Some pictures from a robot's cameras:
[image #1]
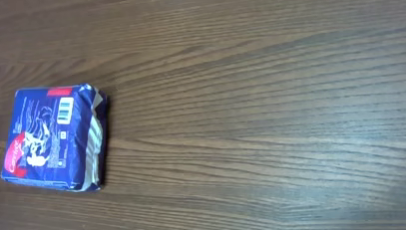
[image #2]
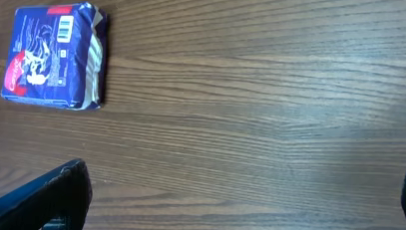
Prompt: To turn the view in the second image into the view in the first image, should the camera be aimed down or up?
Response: up

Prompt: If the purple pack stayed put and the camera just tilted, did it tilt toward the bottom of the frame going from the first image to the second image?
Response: yes

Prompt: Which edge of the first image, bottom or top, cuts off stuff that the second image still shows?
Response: bottom

